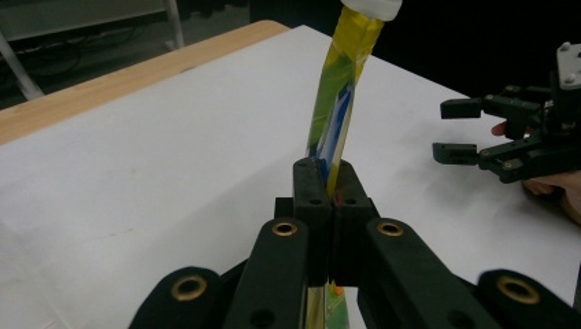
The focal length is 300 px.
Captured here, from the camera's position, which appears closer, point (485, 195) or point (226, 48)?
point (485, 195)

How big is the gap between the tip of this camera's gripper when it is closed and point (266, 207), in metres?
0.175

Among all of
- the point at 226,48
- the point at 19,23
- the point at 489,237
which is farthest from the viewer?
the point at 19,23

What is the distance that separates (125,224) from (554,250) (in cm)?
39.4

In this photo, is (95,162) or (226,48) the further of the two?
(226,48)

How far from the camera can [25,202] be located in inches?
10.40

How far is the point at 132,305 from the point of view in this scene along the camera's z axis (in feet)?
0.710

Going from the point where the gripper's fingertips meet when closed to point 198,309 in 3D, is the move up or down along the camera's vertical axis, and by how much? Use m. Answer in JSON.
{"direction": "down", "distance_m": 0.017}

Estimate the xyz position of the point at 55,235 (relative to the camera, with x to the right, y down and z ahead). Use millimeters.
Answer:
(-196, 59, 246)

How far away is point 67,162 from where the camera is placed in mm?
299

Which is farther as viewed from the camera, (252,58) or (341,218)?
(252,58)

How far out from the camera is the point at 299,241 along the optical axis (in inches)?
2.61

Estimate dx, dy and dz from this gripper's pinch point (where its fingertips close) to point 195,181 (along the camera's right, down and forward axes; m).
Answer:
(-0.105, 0.009, 0.183)

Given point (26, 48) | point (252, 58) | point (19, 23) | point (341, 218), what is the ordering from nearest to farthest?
point (341, 218), point (252, 58), point (19, 23), point (26, 48)

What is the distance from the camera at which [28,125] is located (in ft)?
1.161

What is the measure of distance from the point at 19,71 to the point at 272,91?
1358mm

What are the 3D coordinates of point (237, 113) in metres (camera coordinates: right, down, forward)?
(-0.067, -0.065, 0.374)

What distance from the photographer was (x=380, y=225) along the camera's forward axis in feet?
0.238

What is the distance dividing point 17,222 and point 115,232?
0.273 feet

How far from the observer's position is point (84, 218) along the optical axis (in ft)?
0.848

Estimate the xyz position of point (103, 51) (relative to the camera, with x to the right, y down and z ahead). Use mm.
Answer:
(-1023, -619, 1611)

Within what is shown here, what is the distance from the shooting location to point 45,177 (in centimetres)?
28.4

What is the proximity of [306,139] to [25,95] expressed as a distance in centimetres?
148.7

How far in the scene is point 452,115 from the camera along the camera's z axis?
0.337m

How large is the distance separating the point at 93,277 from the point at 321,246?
225 mm

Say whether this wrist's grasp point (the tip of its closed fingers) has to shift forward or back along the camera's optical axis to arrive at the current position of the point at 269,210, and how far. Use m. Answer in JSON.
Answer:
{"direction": "forward", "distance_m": 0.168}

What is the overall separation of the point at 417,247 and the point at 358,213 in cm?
1.8
